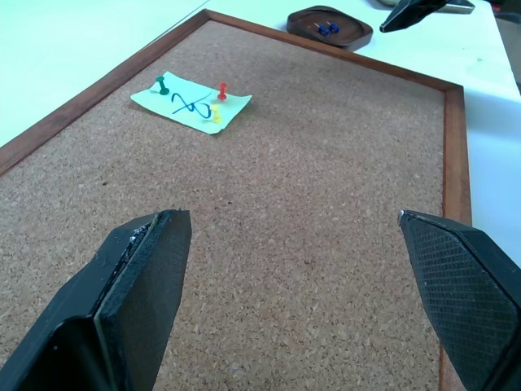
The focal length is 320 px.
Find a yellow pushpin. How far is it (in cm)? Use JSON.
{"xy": [217, 118], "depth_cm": 25.2}
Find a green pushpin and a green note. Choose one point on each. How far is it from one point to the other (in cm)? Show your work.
Green pushpin: pixel (159, 79), depth ≈ 26.2 cm
Green note: pixel (189, 101), depth ≈ 26.2 cm
Offset in the image plane ≈ 3.0 cm
Depth offset = 26.2 - 26.2 = 0.0 cm
Distance = √(offset in the image plane² + depth offset²) = √(3.0² + 0.0²) = 3.0 cm
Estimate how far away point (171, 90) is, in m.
0.270
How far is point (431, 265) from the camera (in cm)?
8.6
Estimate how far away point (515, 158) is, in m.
0.276
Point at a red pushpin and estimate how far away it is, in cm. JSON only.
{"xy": [221, 97], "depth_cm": 26.8}
